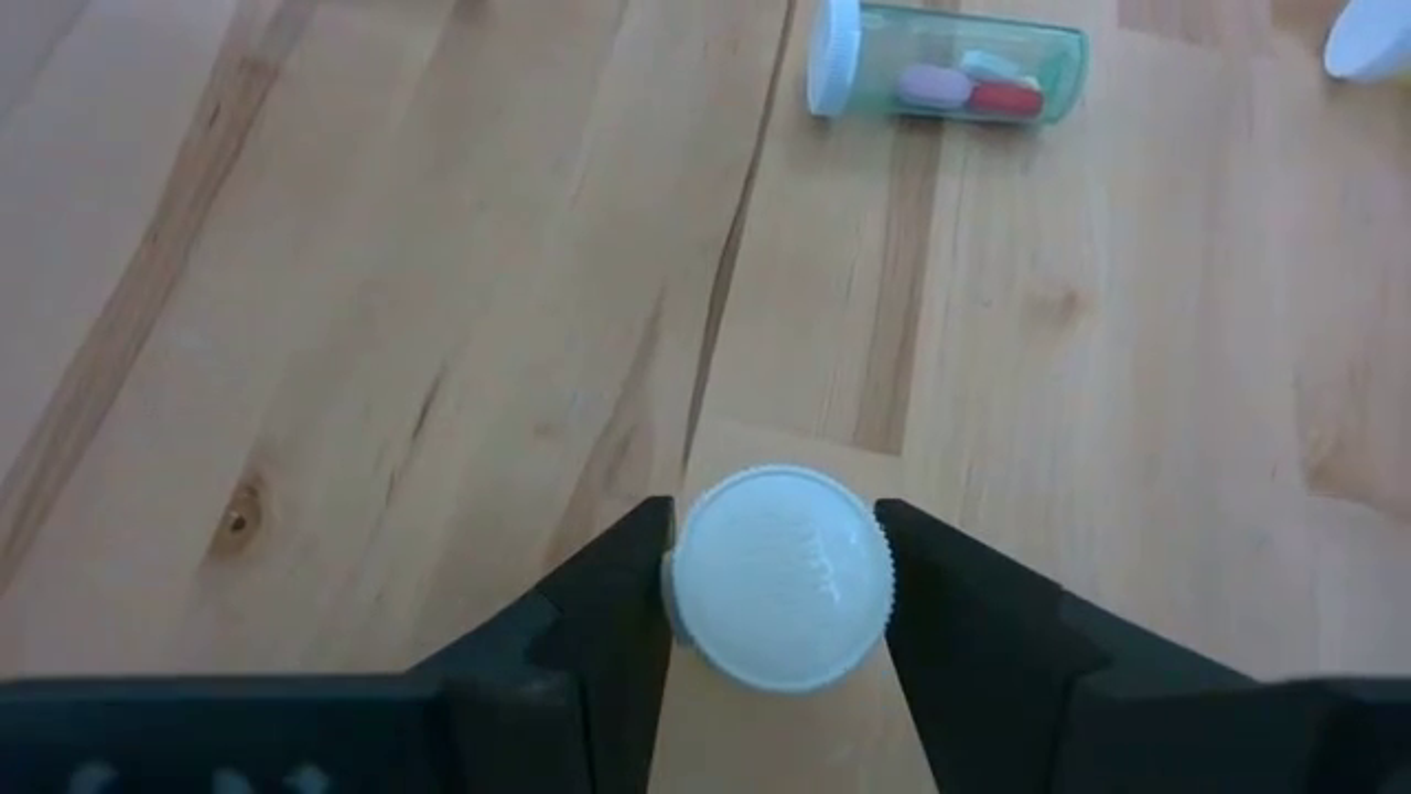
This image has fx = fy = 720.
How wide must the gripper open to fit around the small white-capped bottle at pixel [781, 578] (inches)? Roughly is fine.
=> 1
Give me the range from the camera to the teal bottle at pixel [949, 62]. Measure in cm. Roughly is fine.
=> 17
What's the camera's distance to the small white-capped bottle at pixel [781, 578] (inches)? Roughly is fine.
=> 3
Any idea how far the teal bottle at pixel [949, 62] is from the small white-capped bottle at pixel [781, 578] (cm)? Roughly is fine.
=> 15
